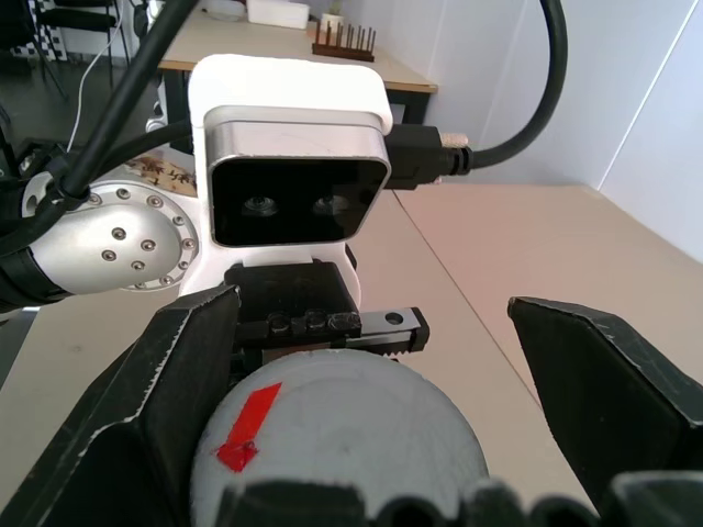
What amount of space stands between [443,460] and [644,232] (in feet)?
2.661

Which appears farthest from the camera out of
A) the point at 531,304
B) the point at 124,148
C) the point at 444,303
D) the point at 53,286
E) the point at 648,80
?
the point at 648,80

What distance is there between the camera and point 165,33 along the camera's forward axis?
103 millimetres

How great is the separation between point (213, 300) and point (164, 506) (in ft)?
0.114

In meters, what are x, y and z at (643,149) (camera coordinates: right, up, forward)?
(0.483, 0.184, 0.696)

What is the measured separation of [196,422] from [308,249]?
82 millimetres

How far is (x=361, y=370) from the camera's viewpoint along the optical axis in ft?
0.276

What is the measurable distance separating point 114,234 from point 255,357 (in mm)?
107

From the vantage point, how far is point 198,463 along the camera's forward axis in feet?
0.216

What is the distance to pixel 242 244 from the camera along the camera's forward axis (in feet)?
0.406

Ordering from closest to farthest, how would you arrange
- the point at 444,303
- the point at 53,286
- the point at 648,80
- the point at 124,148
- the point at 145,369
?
the point at 145,369, the point at 124,148, the point at 53,286, the point at 444,303, the point at 648,80

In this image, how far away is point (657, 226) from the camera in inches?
26.75

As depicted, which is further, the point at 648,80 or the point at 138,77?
the point at 648,80

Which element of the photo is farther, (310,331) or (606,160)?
(606,160)

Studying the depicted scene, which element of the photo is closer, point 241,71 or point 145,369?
point 145,369

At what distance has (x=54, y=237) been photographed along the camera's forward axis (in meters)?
0.179

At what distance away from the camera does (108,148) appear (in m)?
0.112

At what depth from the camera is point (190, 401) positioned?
0.224 feet

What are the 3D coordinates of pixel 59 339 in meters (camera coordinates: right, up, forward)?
(-0.218, -0.059, 0.327)

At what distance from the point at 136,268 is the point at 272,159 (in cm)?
13.1

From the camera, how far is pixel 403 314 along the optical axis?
0.137 metres

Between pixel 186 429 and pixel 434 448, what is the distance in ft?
0.127

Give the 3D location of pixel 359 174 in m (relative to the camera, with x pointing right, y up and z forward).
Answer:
(0.003, 0.022, 0.107)
